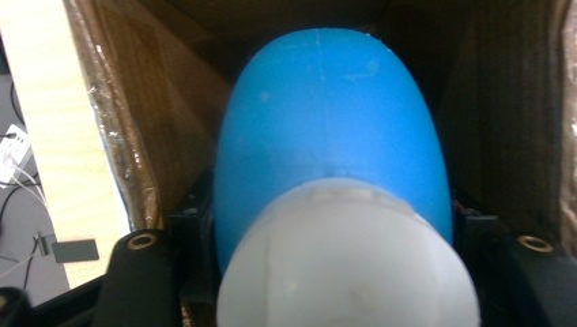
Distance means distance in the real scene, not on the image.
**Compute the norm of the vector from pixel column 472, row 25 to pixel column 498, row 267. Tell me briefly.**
They're about 6.7 cm apart.

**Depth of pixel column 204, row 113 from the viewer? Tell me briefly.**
Roughly 10.3 cm from the viewpoint.

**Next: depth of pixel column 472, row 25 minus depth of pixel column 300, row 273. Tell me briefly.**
About 3.3 cm further away.

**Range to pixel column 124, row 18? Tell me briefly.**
About 6.5 cm from the camera.

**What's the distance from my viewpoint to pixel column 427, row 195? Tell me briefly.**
Somewhere near 7.4 cm.

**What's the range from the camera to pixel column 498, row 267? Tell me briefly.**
Maybe 6.6 cm.

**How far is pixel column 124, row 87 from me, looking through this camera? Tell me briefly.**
Depth: 6.1 cm.

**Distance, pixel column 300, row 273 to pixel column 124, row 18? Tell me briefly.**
approx 6.6 cm

